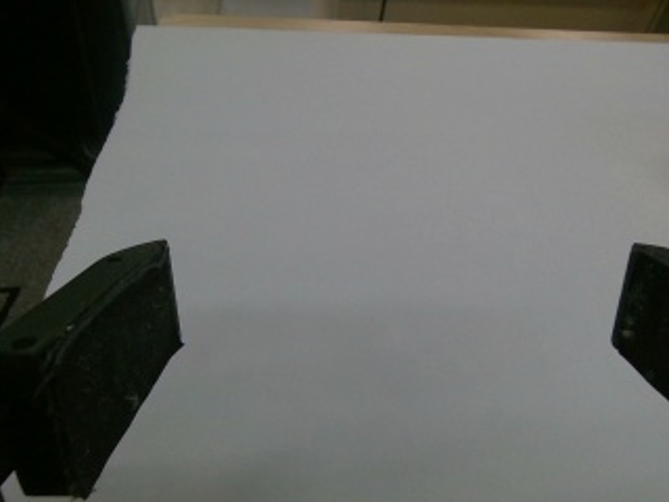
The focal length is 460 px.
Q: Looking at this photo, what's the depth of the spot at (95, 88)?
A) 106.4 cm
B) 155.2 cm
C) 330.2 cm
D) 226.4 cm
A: B) 155.2 cm
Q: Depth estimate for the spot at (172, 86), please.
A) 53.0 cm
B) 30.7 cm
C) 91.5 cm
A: B) 30.7 cm
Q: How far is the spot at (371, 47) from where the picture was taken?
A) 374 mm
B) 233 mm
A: A) 374 mm
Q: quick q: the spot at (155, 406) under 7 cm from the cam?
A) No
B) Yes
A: A) No
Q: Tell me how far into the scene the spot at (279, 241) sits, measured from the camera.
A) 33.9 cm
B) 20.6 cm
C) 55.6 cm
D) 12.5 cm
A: B) 20.6 cm
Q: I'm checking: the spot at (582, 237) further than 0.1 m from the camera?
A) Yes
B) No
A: A) Yes
